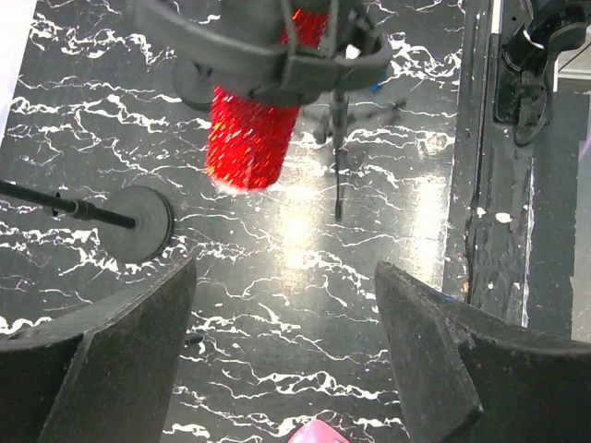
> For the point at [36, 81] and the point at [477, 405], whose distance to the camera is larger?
point at [36, 81]
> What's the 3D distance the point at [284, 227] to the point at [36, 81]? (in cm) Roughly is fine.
49
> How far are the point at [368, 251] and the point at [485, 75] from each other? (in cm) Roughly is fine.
30
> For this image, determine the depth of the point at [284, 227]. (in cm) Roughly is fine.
51
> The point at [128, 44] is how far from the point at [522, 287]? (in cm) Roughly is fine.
68
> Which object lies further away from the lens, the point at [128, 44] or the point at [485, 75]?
point at [128, 44]
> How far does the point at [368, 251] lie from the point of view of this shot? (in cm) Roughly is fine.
49
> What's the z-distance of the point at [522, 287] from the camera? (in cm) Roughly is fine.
45
